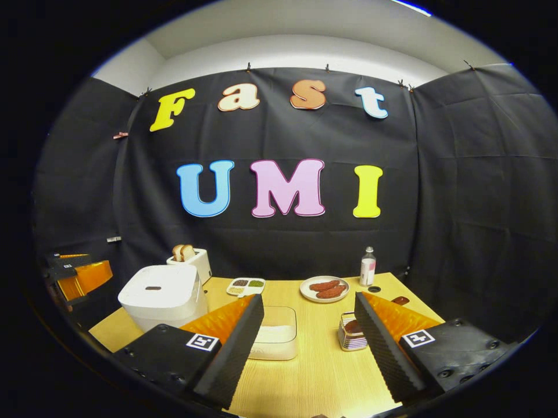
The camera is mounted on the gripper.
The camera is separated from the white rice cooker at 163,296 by 36.3 cm.
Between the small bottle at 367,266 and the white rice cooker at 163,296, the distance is 72.9 cm.
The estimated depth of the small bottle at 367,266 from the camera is 66.2 cm.
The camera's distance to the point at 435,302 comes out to 64.5 cm.
